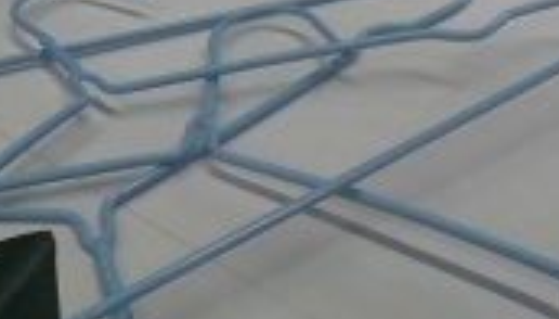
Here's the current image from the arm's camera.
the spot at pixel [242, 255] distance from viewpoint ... 8.9 inches
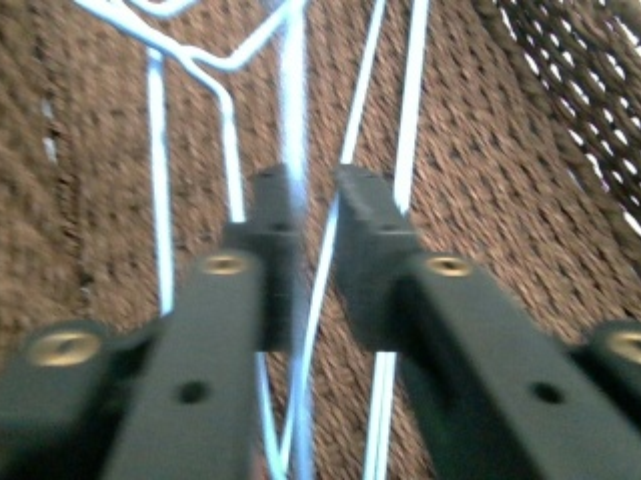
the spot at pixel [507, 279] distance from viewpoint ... 8.0 inches
